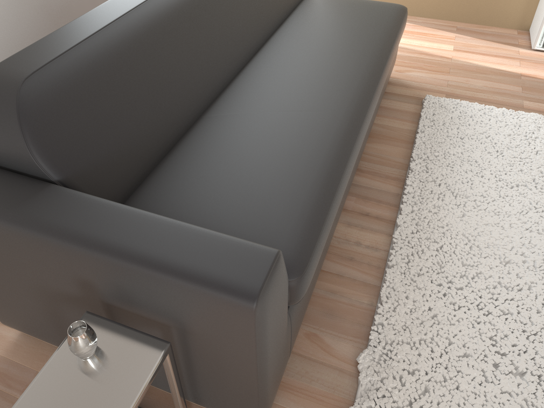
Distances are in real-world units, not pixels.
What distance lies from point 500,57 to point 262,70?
1.92 meters

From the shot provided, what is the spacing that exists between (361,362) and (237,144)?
0.80 metres

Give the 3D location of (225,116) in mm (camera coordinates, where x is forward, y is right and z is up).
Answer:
(1711, -169, 319)

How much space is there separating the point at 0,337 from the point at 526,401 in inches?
65.0

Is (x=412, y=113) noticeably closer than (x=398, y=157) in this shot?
No

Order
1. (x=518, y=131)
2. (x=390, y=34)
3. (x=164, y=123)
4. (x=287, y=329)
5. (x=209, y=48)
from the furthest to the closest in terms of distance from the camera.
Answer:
(x=518, y=131) > (x=390, y=34) > (x=209, y=48) > (x=164, y=123) > (x=287, y=329)

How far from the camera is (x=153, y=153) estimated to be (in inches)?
58.7

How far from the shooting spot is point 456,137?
236 centimetres

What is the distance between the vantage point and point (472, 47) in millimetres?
3140

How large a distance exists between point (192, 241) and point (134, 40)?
2.57ft

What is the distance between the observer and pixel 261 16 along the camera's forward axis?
2.11 meters

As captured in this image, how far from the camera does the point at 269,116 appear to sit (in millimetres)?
1713

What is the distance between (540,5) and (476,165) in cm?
172

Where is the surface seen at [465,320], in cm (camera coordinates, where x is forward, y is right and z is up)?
(163, 64, -38)

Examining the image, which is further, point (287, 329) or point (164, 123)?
point (164, 123)

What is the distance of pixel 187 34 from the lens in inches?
66.0

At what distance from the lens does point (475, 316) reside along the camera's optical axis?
1.64 m

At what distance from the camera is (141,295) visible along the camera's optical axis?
109 cm

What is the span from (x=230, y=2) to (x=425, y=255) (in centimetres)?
129

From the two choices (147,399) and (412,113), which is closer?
(147,399)

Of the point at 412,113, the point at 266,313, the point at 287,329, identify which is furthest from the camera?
the point at 412,113

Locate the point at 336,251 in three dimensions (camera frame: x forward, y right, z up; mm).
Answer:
(1886, 251, -182)

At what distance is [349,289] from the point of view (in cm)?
176
